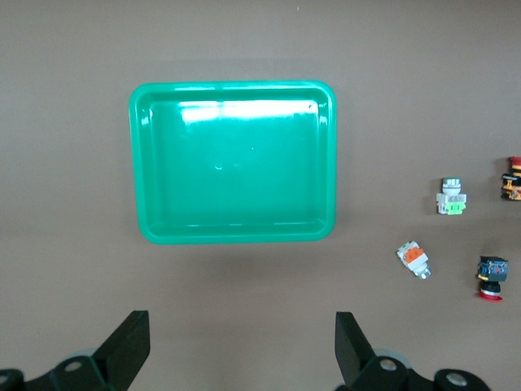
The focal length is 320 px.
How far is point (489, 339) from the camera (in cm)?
60.9
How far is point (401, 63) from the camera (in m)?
0.524
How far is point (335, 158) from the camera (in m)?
0.518
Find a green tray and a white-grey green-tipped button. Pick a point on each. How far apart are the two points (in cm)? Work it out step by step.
Green tray: pixel (139, 163), depth ≈ 51.1 cm
White-grey green-tipped button: pixel (452, 198), depth ≈ 53.7 cm
Offset across the image ≈ 52.8 cm
Depth offset = 53.7 − 51.1 = 2.6 cm
Total distance = √(offset across the image² + depth offset²) = √(52.8² + 2.6²) = 52.9 cm
